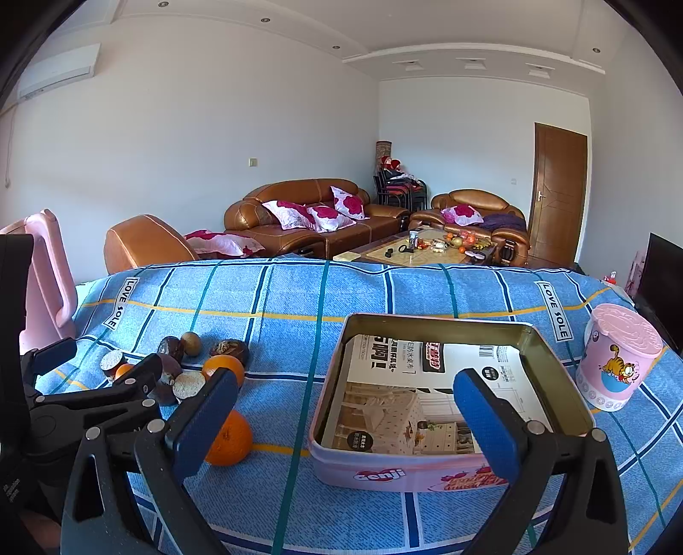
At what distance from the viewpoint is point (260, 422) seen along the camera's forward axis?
0.186 meters

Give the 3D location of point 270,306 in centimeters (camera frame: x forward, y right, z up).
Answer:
(30.0, -8.7, -1.5)

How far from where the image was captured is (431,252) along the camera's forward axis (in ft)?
5.496

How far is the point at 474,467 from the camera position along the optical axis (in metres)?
0.116

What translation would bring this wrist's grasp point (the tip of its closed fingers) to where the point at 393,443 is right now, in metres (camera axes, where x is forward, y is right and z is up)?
(0.040, 0.035, -0.074)

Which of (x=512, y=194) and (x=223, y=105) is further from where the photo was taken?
(x=512, y=194)

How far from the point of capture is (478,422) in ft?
0.261

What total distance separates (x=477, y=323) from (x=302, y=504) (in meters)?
0.224

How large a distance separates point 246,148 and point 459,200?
2.837 meters

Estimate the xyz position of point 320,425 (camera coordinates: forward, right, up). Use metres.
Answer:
(0.157, -0.015, -0.086)

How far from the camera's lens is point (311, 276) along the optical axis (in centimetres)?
32.1

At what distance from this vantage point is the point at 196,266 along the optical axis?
339 mm

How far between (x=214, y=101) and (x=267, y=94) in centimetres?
66.0

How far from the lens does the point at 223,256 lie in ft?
4.284

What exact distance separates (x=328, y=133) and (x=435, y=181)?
5.963ft

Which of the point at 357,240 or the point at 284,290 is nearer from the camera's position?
the point at 284,290

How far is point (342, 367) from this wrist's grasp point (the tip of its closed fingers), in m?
0.120

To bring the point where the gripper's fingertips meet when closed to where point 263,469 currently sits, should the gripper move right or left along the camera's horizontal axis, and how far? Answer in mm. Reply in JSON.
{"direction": "left", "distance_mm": 57}

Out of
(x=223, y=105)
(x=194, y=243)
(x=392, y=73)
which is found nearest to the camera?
(x=194, y=243)

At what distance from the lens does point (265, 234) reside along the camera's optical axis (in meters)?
1.986

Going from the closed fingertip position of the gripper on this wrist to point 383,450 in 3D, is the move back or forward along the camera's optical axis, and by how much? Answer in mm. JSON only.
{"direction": "forward", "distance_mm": 35}

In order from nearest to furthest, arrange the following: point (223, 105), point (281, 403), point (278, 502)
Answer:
point (278, 502) < point (281, 403) < point (223, 105)

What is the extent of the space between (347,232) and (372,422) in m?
2.342

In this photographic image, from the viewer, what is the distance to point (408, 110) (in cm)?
347.7

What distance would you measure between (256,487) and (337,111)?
3958 millimetres

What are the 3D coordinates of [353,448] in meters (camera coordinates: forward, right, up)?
(0.166, 0.007, -0.111)

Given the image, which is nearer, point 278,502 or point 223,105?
point 278,502
